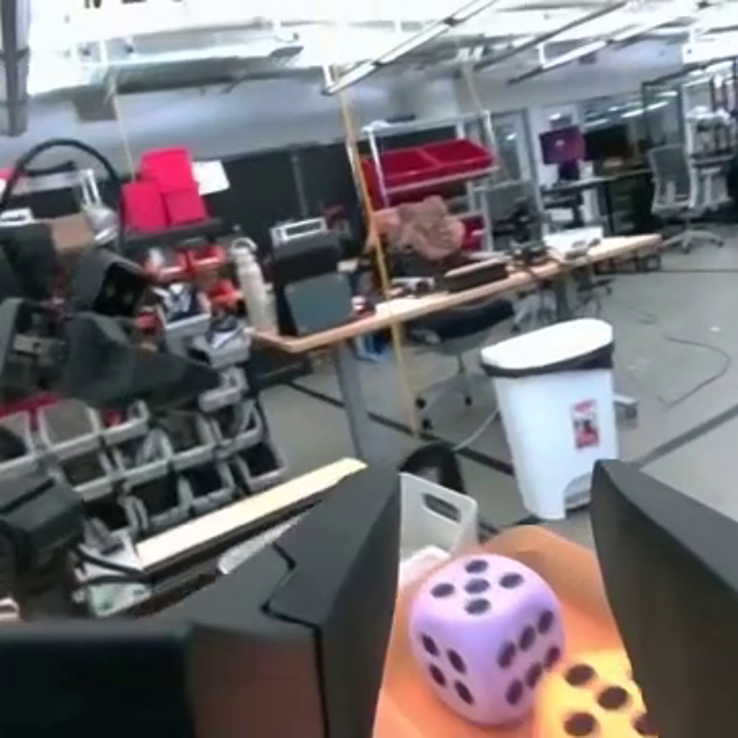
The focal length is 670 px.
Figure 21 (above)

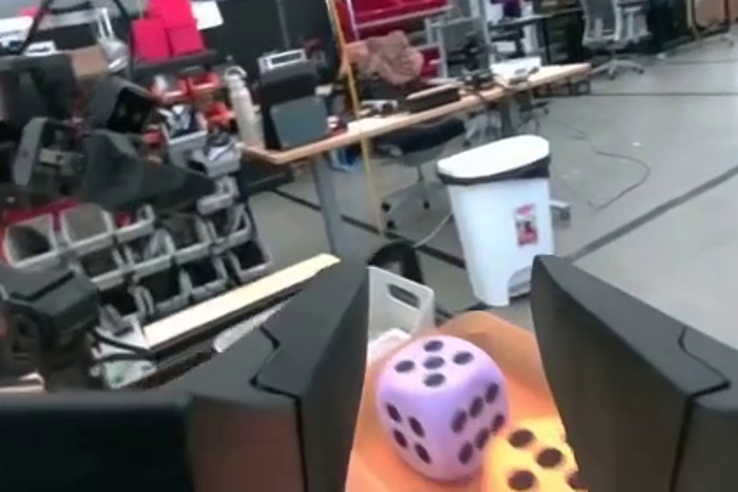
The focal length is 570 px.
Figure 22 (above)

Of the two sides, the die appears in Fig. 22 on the right.
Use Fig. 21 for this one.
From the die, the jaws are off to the left as seen in the photo.
